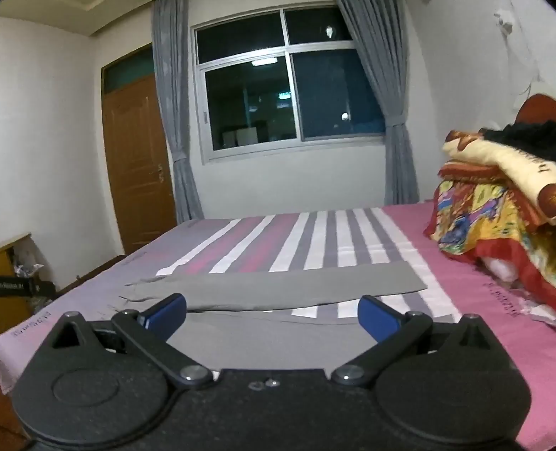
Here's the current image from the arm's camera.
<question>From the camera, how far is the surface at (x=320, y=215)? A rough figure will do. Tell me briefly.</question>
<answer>Maybe 1.4 meters.</answer>
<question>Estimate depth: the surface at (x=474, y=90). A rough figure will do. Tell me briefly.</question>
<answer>It's about 1.2 meters away.</answer>
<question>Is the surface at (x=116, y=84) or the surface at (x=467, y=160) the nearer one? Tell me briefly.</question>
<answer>The surface at (x=467, y=160) sits closer.</answer>
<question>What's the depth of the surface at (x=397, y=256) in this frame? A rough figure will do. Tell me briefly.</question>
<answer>That's 0.8 meters.</answer>
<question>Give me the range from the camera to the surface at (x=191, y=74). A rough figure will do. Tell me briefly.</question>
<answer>About 2.1 meters.</answer>
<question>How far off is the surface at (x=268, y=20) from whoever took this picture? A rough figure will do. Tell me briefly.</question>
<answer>The camera is 1.9 meters from the surface at (x=268, y=20).</answer>
